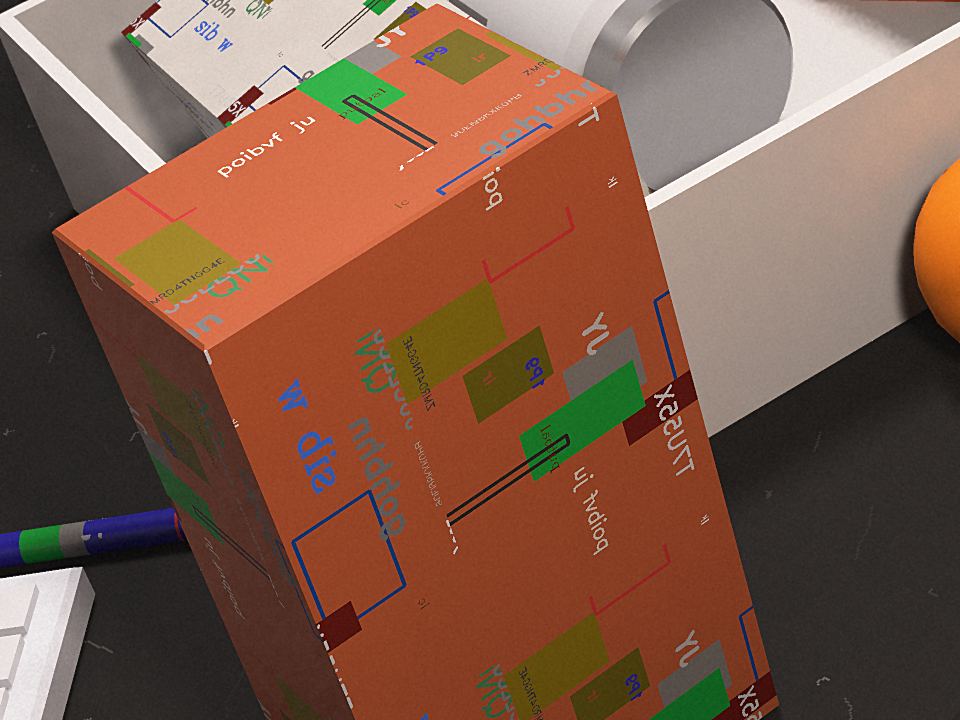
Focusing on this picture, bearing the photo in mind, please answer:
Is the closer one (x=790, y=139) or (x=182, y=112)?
(x=790, y=139)

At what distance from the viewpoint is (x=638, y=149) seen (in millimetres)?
729

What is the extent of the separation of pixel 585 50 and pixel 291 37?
0.284 feet

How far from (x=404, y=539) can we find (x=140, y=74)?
0.368 metres

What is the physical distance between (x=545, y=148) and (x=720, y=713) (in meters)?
0.160

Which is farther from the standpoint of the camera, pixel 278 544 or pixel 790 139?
pixel 790 139

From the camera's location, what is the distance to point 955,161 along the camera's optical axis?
0.672m

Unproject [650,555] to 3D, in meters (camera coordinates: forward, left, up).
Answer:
(0.545, -0.037, -0.042)

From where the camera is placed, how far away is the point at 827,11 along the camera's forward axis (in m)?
0.818

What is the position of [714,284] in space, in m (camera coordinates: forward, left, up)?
(0.650, -0.060, 0.019)

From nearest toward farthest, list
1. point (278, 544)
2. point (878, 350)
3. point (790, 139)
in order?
1. point (278, 544)
2. point (790, 139)
3. point (878, 350)

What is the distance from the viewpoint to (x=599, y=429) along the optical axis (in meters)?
0.521

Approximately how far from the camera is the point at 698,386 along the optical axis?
0.663m

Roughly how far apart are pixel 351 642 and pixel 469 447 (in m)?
0.045

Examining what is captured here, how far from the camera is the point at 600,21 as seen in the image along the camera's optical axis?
0.723 m

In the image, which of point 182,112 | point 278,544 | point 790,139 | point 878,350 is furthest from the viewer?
point 182,112

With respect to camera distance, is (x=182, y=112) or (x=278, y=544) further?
(x=182, y=112)

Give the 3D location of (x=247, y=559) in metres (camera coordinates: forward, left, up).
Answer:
(0.516, 0.047, -0.041)

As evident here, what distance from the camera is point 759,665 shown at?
1.904ft

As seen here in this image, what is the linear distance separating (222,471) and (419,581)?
0.154 ft

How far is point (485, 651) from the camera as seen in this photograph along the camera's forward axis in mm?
528

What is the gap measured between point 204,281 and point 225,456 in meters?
0.035

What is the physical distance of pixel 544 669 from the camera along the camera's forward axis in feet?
1.771
